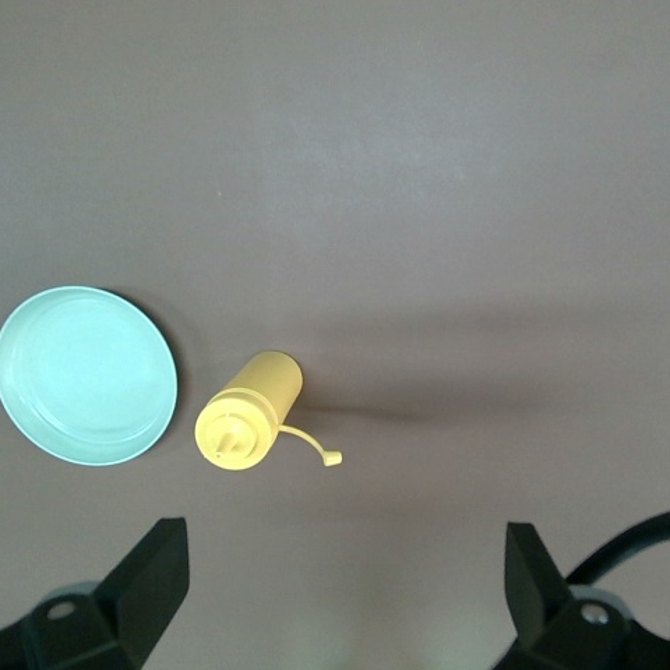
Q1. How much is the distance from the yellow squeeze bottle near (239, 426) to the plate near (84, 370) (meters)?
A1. 0.278 meters

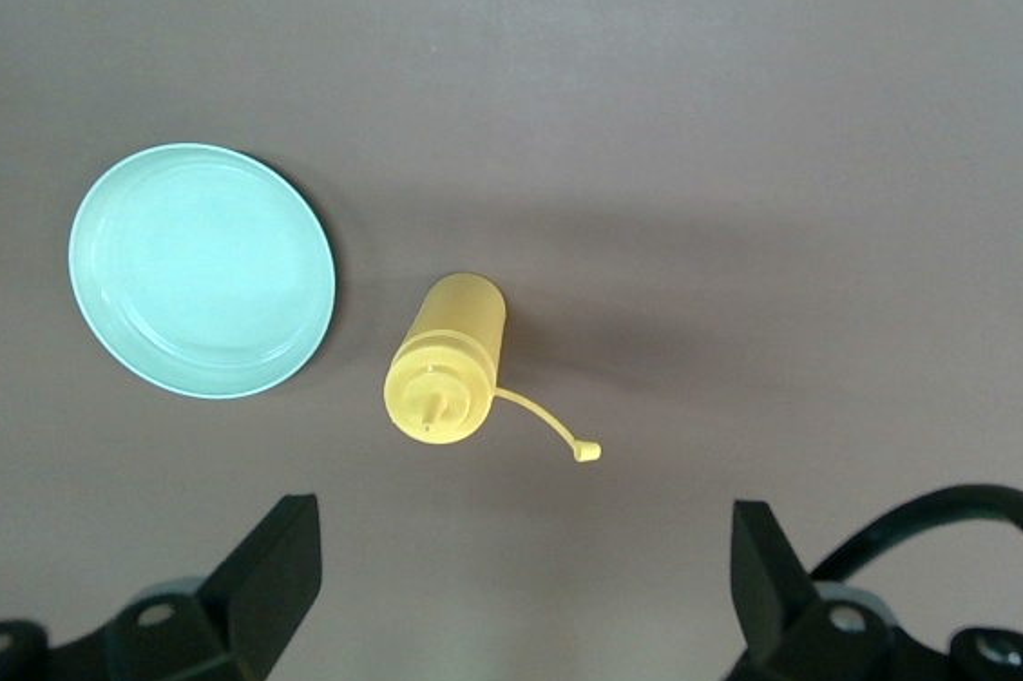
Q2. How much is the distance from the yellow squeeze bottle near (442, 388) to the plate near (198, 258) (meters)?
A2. 0.277 meters

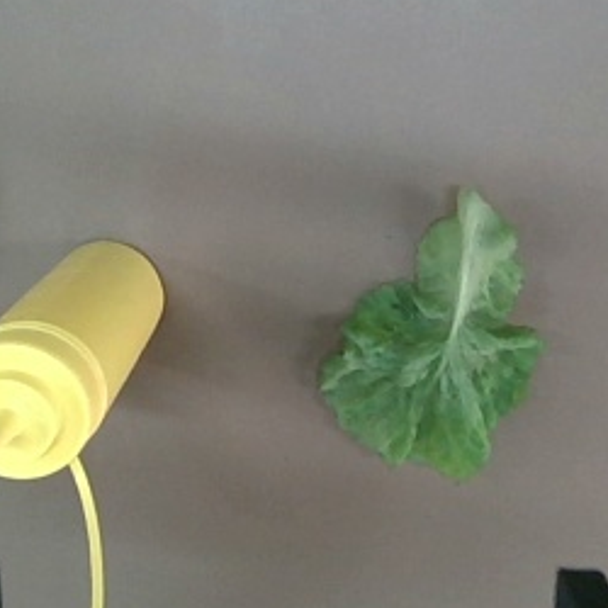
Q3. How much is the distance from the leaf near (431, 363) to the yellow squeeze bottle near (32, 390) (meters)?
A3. 0.240 meters

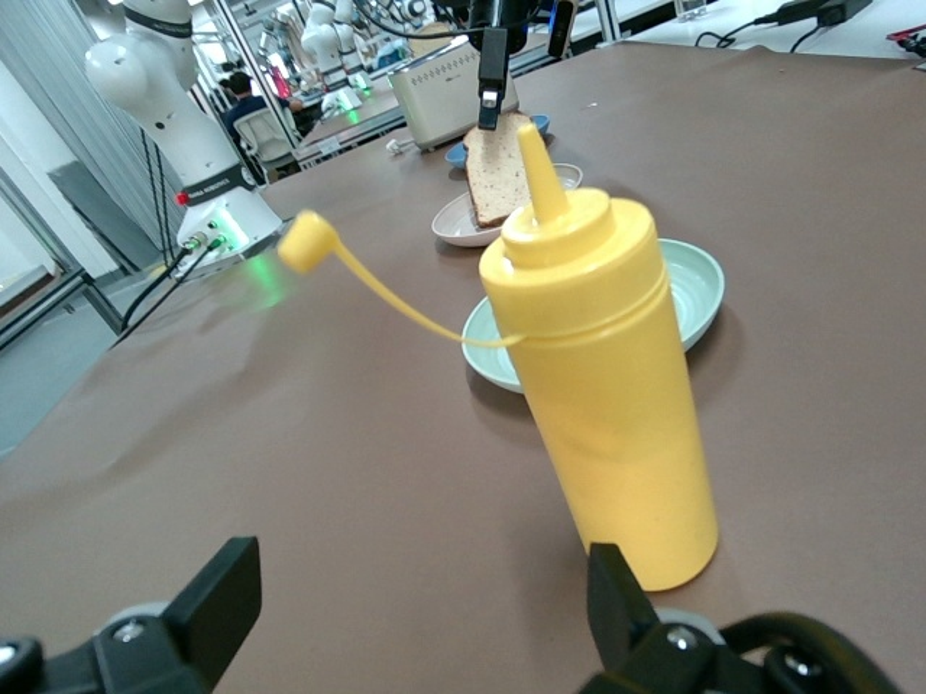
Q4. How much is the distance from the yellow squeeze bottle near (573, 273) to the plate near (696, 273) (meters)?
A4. 0.294 meters

